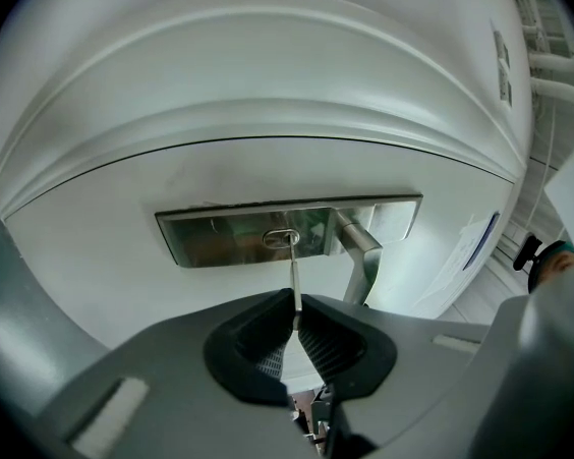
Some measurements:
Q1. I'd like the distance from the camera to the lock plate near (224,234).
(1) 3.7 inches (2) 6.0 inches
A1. (2) 6.0 inches

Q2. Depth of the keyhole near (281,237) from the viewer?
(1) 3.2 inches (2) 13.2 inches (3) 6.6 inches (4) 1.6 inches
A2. (3) 6.6 inches

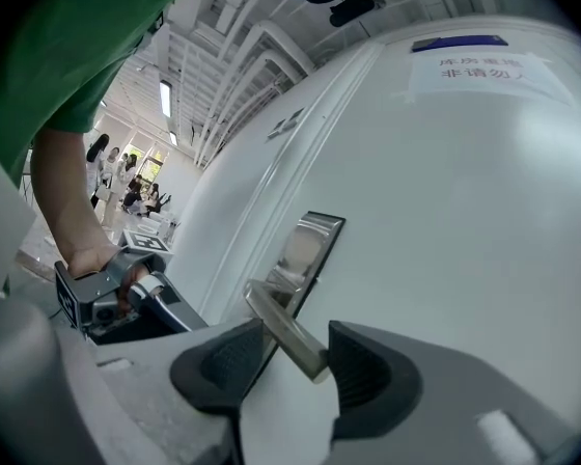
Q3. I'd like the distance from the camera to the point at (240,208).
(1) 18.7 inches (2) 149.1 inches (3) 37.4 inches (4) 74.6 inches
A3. (1) 18.7 inches

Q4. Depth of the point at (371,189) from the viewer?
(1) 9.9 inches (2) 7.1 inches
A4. (2) 7.1 inches

